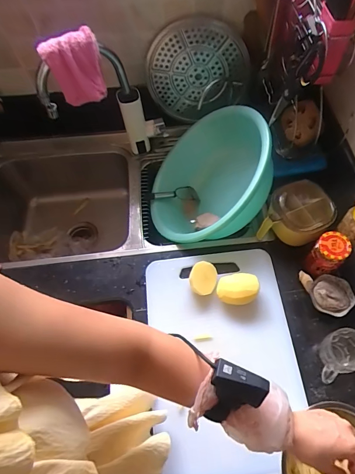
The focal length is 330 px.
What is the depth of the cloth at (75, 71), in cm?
68.1
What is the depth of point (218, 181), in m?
0.82
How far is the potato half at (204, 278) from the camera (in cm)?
72.3
